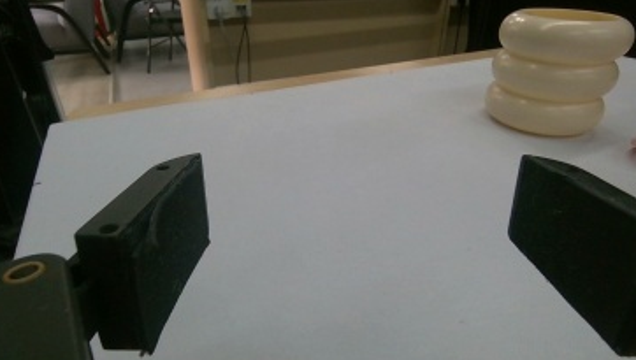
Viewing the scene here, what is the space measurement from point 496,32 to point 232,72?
1.05 metres

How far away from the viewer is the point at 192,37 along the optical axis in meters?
1.66

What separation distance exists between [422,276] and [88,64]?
3.79m

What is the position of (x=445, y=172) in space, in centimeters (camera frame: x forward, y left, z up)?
(28.7, -9.6, 0.5)

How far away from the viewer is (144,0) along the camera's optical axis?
292.9 centimetres

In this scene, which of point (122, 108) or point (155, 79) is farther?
point (155, 79)

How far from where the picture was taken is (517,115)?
344 mm

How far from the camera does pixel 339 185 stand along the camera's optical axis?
0.27 metres

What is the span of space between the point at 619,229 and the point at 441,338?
0.363ft

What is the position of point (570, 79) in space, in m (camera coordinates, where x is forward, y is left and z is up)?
(0.313, -0.211, 0.084)

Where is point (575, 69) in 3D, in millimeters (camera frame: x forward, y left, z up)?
(311, -214, 92)

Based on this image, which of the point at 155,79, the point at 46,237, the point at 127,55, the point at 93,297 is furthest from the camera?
the point at 127,55

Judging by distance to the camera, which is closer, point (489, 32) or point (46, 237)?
point (46, 237)

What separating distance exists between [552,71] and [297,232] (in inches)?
10.20

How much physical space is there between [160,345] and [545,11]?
0.42 m

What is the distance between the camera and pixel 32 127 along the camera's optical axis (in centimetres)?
123.9

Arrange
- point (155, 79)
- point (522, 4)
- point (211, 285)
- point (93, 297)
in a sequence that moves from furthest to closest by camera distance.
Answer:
point (155, 79)
point (522, 4)
point (211, 285)
point (93, 297)

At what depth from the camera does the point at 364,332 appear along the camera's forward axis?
16.9 cm

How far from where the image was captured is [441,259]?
0.682 feet

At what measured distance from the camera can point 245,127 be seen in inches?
14.14

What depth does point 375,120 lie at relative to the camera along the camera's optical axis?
376 millimetres
